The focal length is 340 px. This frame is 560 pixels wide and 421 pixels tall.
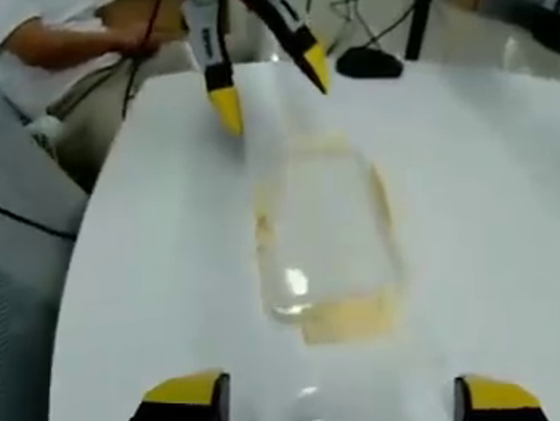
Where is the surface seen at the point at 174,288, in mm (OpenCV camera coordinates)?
(-82, 58, 247)

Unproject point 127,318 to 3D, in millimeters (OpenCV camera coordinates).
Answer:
(-118, 79, 231)

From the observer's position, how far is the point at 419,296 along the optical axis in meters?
0.228

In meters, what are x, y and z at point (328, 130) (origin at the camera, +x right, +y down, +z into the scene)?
(0.052, -0.088, 0.366)

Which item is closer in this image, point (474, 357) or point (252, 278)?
point (474, 357)

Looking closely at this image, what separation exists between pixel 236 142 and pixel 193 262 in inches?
5.99

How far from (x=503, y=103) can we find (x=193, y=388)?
53.5 centimetres

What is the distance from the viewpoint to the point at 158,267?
0.260m

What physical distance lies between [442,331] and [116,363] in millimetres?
235

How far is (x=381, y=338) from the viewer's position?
0.689 feet

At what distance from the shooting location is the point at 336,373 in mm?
197

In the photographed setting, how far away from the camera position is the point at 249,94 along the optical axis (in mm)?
432

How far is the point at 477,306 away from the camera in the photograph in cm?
21.7

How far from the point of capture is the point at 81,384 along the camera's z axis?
196mm

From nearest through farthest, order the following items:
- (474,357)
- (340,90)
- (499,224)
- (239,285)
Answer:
1. (474,357)
2. (239,285)
3. (499,224)
4. (340,90)

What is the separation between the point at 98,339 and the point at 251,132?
0.259 m

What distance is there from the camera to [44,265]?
10.64 inches

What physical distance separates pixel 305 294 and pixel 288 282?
17 millimetres

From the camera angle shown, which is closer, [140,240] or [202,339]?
[202,339]

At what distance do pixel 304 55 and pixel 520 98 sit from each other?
1.337 feet

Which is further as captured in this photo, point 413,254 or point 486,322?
point 413,254

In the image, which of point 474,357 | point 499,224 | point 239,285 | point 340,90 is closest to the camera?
point 474,357

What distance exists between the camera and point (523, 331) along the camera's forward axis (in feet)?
0.645
